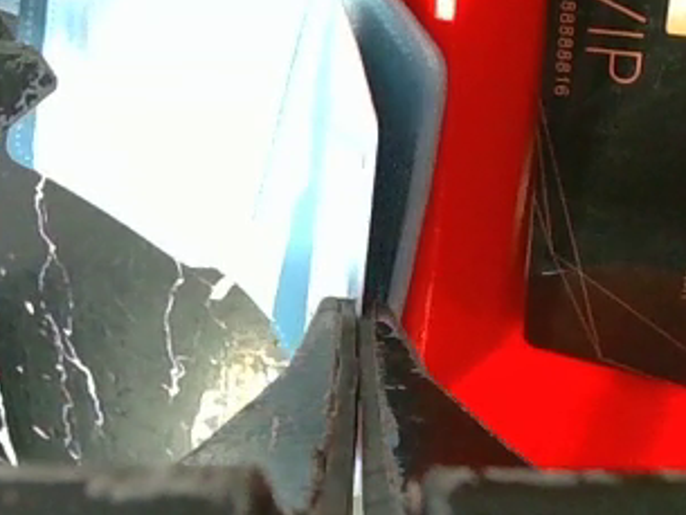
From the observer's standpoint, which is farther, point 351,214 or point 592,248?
point 592,248

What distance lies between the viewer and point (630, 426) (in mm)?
173

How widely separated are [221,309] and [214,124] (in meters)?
0.058

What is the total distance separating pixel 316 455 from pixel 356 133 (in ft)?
0.204

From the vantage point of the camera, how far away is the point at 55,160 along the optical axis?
0.859 ft

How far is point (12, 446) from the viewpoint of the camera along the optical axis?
0.344 meters

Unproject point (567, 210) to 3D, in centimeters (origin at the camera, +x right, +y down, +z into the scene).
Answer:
(4.5, -1.0, 17.5)

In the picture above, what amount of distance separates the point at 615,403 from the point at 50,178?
0.594ft

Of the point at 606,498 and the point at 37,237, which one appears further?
the point at 37,237

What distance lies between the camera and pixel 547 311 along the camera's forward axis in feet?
0.611

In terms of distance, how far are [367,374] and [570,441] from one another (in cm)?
7.4

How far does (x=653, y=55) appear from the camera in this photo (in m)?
0.156

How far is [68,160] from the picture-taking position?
258mm

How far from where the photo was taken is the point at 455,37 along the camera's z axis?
0.140m

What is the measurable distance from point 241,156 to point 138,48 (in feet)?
0.126

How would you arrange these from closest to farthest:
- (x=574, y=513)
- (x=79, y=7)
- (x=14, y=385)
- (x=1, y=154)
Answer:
(x=574, y=513) < (x=79, y=7) < (x=1, y=154) < (x=14, y=385)

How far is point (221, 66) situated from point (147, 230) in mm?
62

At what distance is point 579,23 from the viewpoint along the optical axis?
0.160 metres

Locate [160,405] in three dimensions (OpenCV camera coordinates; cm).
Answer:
(-5.8, 4.7, 28.6)

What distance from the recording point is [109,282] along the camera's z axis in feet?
0.907

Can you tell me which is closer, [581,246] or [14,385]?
[581,246]

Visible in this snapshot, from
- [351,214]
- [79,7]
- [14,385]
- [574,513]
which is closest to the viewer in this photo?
[574,513]

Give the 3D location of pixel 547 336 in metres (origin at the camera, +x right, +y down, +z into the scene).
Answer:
(0.044, 0.017, 0.189)
